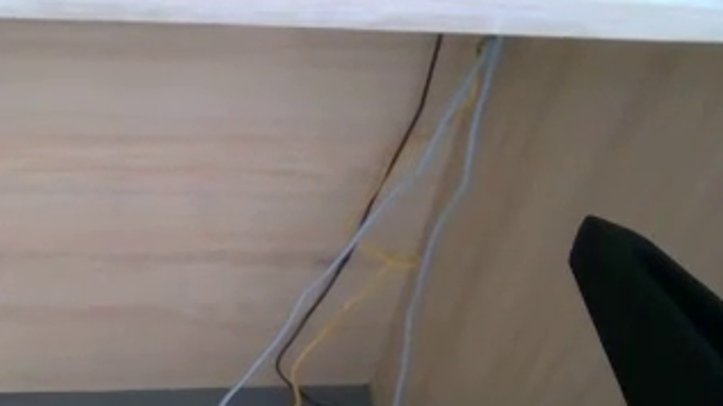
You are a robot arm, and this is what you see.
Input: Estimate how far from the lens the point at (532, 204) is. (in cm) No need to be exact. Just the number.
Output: 78
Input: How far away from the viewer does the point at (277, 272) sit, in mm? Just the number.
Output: 1061
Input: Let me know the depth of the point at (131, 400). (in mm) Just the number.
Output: 1137
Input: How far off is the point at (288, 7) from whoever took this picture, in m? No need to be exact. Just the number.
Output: 0.28
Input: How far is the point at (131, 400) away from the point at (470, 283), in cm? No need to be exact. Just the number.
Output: 59
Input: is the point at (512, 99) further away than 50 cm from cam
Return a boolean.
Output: true
